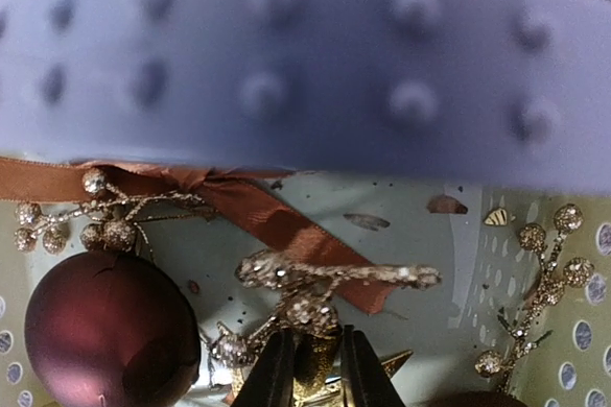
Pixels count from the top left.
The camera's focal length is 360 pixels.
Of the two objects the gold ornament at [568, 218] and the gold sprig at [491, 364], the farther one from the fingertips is the gold ornament.
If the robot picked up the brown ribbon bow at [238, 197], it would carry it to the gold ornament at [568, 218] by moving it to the right in the frame.
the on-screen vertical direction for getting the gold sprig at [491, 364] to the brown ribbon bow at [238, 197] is up
